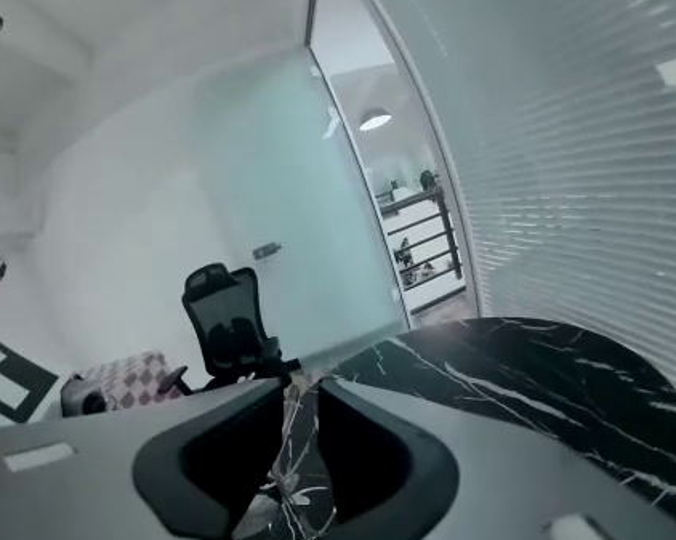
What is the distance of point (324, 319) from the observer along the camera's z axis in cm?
179.3

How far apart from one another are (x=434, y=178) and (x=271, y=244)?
190.6 cm

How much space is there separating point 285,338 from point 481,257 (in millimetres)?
1424

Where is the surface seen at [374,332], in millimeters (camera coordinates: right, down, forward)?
(292, 497, 1903)

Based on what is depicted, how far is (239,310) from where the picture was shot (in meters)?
1.347

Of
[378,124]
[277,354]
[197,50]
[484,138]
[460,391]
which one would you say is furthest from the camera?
[378,124]

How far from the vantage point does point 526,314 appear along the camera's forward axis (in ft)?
2.223

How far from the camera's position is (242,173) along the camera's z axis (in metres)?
1.502

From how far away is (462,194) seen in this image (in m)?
0.783

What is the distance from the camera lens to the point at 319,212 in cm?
165.4

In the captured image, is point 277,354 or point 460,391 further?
point 277,354

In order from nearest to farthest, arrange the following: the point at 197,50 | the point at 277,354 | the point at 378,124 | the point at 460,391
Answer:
1. the point at 460,391
2. the point at 277,354
3. the point at 197,50
4. the point at 378,124

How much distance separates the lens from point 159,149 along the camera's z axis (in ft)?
4.409

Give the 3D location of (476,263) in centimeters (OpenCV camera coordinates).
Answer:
(51.5, -2.1, 85.2)

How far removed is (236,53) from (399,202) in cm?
178.3

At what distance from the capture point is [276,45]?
4.506ft

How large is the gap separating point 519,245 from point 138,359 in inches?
67.82

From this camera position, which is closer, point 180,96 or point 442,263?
point 180,96

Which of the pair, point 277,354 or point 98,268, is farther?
point 98,268

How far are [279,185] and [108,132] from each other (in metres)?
1.505

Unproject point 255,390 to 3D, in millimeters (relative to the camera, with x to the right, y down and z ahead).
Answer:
(-33, 50, 90)

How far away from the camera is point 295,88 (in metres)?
1.464

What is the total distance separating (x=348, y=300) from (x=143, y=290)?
1.593m
